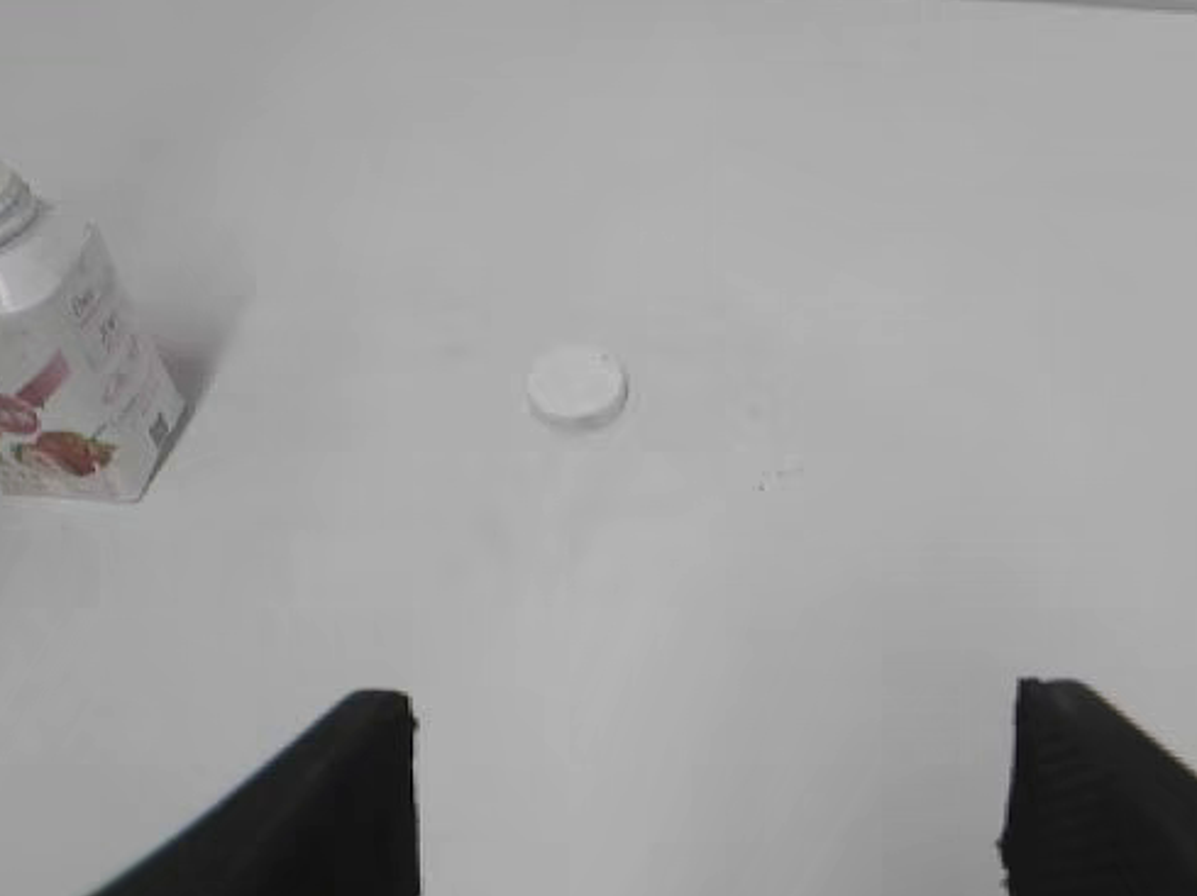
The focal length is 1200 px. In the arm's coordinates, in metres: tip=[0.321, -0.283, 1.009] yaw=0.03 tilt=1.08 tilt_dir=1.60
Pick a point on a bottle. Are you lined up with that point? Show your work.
Bottle: at (67, 399)
Going straight down, the gripper lands: below the picture
Error right in the picture ~ -0.215 m
Error up in the picture ~ 0.235 m
Picture right, in the arm's axes = (cos(yaw), sin(yaw)) = (cos(0.03), sin(0.03)) = (1.000, 0.030)
Picture up, in the arm's axes = (-sin(yaw), cos(yaw)) = (-0.030, 1.000)
Move = error right * picture right + error up * picture up = -0.215 * (1.000, 0.030) + 0.235 * (-0.030, 1.000) = (-0.222, 0.229) m
Target = tip + move = (0.321, -0.283) + (-0.222, 0.229) = (0.099, -0.054) m
Distance to move = sqrt((-0.222)**2 + 0.229**2) = 0.319 m
Lined up (within 0.02 m)? 0.319 >= 0.02, so no
